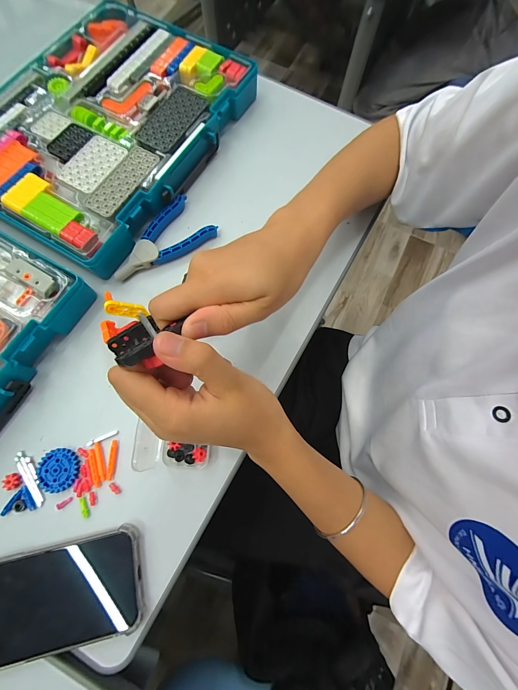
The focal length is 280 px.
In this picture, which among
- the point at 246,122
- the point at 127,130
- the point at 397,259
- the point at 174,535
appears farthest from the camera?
the point at 397,259

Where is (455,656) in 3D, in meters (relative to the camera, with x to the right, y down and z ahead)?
(0.154, 0.244, 0.222)

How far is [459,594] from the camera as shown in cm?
21.0

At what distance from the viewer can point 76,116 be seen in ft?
1.168

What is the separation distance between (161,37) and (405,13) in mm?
1219

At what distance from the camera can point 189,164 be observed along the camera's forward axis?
358 millimetres

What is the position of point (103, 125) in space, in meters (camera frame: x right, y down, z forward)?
(-0.195, -0.276, 0.356)

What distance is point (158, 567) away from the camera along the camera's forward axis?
0.262 metres

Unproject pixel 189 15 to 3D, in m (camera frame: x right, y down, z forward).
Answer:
(-0.324, -1.536, 1.317)

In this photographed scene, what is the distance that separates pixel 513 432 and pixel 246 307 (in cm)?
19.4

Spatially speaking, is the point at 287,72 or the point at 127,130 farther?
the point at 287,72

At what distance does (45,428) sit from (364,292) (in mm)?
1004

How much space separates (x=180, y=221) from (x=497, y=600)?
45.8cm

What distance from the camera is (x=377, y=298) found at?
1034mm

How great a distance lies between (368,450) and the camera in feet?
1.081

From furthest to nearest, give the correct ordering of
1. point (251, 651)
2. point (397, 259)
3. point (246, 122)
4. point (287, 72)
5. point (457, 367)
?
point (287, 72) > point (397, 259) > point (251, 651) > point (246, 122) > point (457, 367)

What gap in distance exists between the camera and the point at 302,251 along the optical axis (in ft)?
0.698

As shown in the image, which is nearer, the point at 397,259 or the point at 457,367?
the point at 457,367

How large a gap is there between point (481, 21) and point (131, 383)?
4.297ft

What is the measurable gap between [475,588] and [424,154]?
361 mm

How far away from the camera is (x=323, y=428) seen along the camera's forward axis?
0.446 metres

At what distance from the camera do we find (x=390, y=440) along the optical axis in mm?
294

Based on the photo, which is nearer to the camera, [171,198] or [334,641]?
[171,198]
